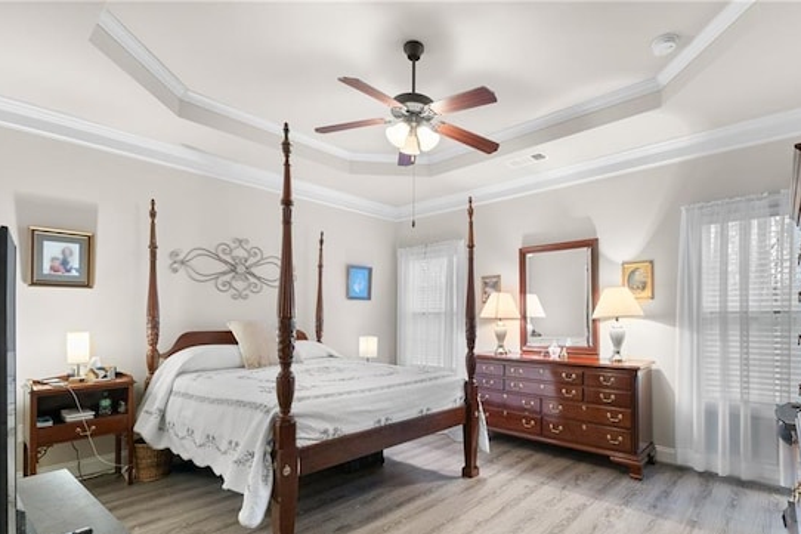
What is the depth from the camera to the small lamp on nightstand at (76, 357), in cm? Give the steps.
Opposite edges: (77, 331), (79, 378)
Actual size across the line of sight: about 34.2 cm
Size in pixels = sqrt((79 - 77)^2 + (378 - 331)^2) = 47 px
Focal length: about 420 px
Depth = focal length * actual size / size in pixels = 420 * 34.2 / 47 = 305.6 cm
